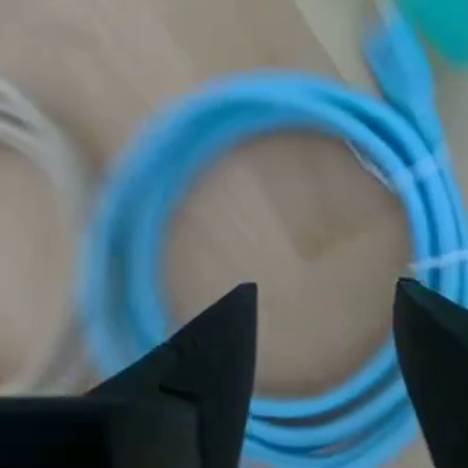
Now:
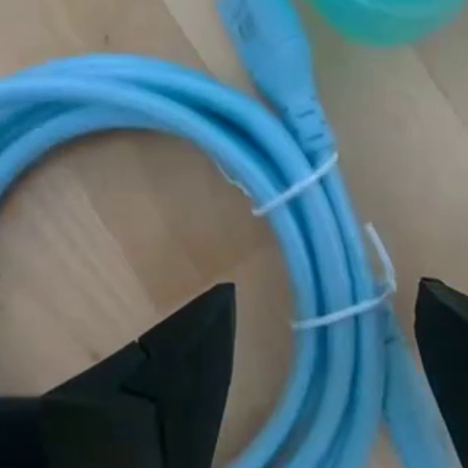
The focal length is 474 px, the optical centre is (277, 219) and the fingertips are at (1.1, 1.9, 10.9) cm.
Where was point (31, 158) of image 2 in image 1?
[219, 153]
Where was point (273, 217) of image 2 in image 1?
[403, 190]
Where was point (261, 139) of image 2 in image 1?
[395, 136]
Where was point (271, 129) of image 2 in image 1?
[404, 129]
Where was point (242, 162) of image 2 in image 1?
[382, 152]
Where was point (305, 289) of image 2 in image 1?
[422, 241]
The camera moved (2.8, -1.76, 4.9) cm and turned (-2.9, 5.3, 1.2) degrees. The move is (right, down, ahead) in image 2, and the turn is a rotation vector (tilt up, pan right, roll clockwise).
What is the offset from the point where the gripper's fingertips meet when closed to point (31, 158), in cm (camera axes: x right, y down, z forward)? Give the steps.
In image 1: (219, 153)
Lens distortion: small
With the camera's turn undone = (219, 153) rotated by (2.9, -5.3, -1.2) degrees = (171, 129)
Disparity in x = 171 - 31 = 140 px
Pixels from centre = 171 - 277 = -106 px
Depth = (focal length * move right - pixels from centre * move ahead) / disparity = (474 * 2.8 - (-106) * 4.9) / 140 = (1327.2 - (-519.4)) / 140 = 1846.6 / 140 = 13.2 cm
Right of the camera = (x - centre x) * depth / focal length = (31 - 277) * 13.2 / 474 = -6.9 cm
Down from the camera = (y - centre y) * depth / focal length = (158 - 219) * 13.2 / 474 = -1.7 cm
From the fingertips = (right, down, depth) - fingertips = (-6.9, -1.7, 13.2) - (1.1, 1.9, 10.9) = (-8.0, -3.6, 2.3) cm
If I closed now, would that point be between the fingertips? no
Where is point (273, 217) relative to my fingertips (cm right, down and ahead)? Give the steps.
In image 1: (403, 190)
Lens distortion: small
With the camera's turn undone = (403, 190) rotated by (2.9, -5.3, -1.2) degrees = (357, 164)
Disparity in x = 357 - 273 = 84 px
Pixels from centre = 357 - 277 = 80 px
Depth = (focal length * move right - pixels from centre * move ahead) / disparity = (474 * 2.8 - 80 * 4.9) / 84 = (1327.2 - 392) / 84 = 935.2 / 84 = 11.1 cm
Right of the camera = (x - centre x) * depth / focal length = (273 - 277) * 11.1 / 474 = -0.1 cm
Down from the camera = (y - centre y) * depth / focal length = (217 - 219) * 11.1 / 474 = 0.0 cm
From the fingertips = (right, down, depth) - fingertips = (-0.1, 0.0, 11.1) - (1.1, 1.9, 10.9) = (-1.2, -1.9, 0.2) cm
If I closed now, would that point be between the fingertips? maybe
